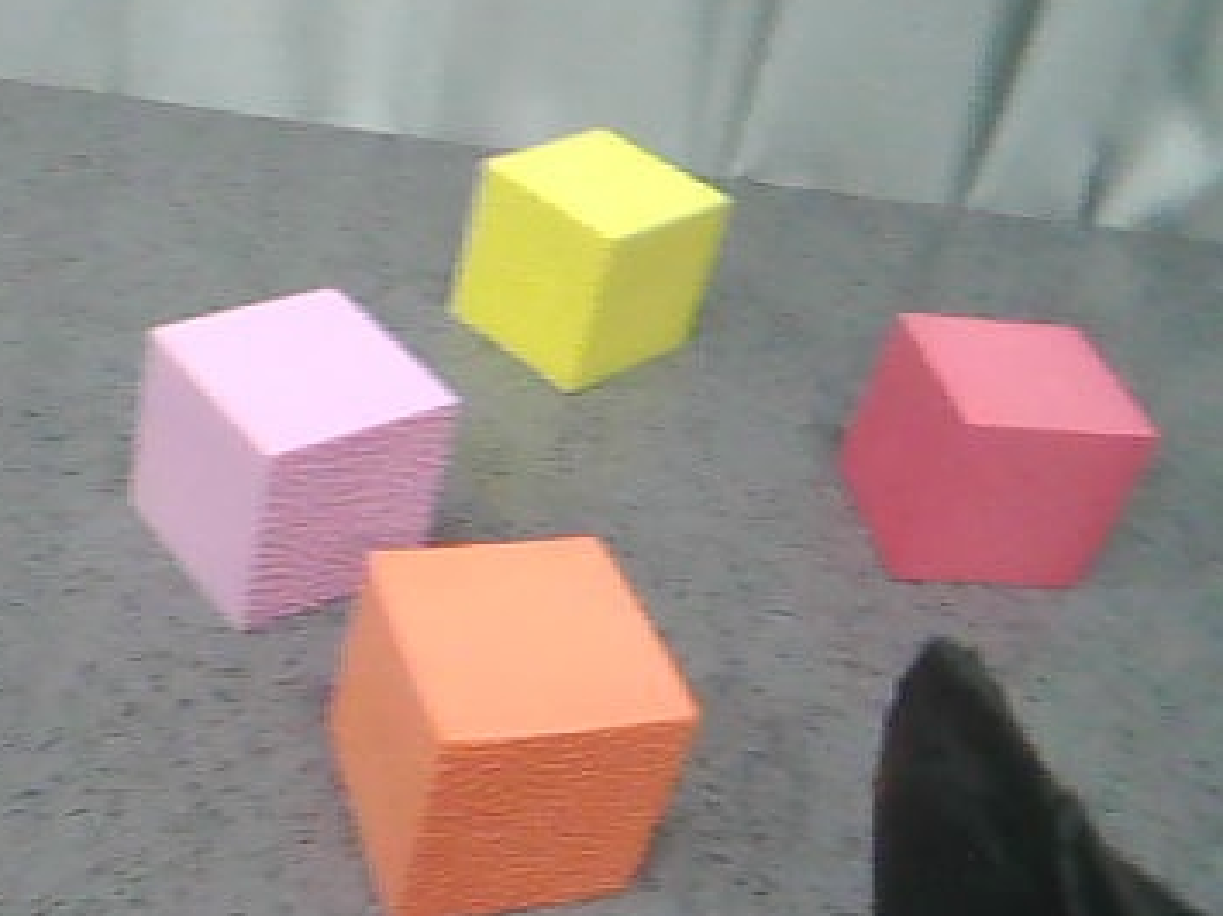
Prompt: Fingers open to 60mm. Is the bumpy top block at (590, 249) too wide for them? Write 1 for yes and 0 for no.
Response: 1

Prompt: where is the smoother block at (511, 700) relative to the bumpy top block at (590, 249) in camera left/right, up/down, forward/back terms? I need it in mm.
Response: 35mm left; 119mm down; 181mm back.

